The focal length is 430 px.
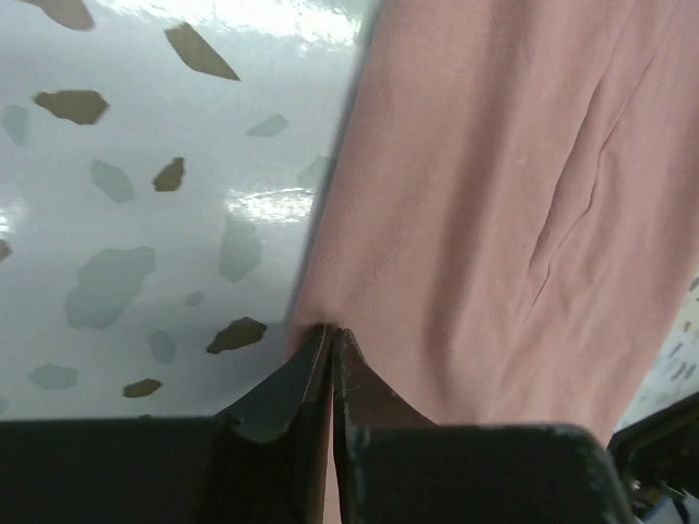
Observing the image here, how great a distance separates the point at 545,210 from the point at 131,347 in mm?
165

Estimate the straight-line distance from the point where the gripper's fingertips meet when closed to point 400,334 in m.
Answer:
0.032

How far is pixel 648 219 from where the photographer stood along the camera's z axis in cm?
23.1

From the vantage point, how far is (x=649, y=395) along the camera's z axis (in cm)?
32.5

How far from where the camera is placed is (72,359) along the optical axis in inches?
4.50

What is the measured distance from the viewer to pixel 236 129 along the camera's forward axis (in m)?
0.113

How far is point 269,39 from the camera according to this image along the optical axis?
109 mm

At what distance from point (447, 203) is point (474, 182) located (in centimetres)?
1.3

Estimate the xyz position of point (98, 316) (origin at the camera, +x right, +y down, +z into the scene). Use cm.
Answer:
(-6.9, 1.4, 11.4)

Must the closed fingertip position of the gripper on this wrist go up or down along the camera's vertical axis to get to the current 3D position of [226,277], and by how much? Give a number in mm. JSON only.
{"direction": "up", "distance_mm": 21}

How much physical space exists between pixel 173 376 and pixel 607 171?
0.202 meters

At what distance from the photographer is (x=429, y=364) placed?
0.180 m

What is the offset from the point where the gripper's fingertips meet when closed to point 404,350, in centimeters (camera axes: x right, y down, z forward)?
(2.8, 1.0, 2.4)

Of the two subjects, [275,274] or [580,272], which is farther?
[580,272]

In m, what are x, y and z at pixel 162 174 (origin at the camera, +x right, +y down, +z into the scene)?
(-0.050, -0.024, 0.109)

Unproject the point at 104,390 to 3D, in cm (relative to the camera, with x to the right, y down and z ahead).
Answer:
(-7.3, 3.6, 12.1)

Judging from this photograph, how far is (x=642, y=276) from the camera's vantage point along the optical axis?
249 millimetres

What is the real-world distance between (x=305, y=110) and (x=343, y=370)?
72 mm

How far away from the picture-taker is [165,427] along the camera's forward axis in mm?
33

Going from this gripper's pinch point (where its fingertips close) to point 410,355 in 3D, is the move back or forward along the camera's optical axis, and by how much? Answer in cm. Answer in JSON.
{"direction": "forward", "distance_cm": 2.6}

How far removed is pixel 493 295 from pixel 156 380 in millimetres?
133

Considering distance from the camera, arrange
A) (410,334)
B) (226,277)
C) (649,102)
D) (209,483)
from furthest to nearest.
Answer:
(649,102) > (410,334) > (226,277) > (209,483)

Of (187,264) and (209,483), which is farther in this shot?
(187,264)

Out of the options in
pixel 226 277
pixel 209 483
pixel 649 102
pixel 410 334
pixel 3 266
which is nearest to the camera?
pixel 209 483

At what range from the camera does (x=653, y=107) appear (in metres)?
0.197

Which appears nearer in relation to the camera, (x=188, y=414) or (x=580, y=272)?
(x=188, y=414)

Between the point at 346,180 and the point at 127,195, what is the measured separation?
2.43 inches
